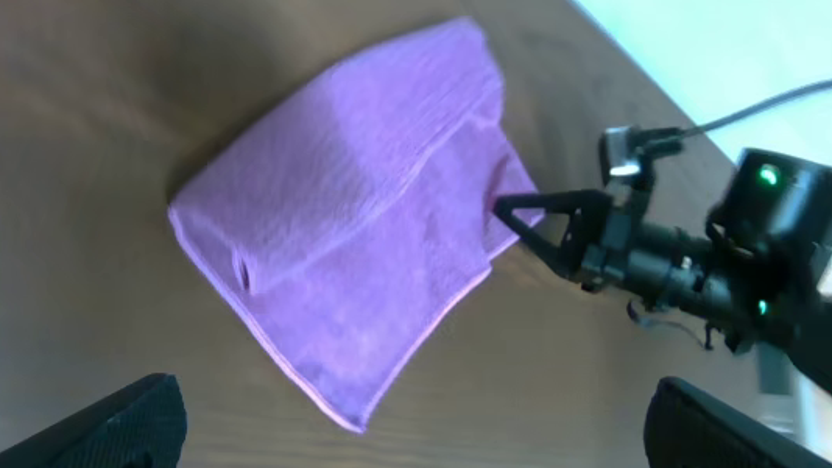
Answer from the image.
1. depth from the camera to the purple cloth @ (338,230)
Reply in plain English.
12.1 inches or so.
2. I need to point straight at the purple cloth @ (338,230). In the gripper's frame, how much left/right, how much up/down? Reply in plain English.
It's 1.7 inches to the left and 2.6 inches down in the gripper's frame.
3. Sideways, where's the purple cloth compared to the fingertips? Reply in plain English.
From here, 1.7 inches to the left.
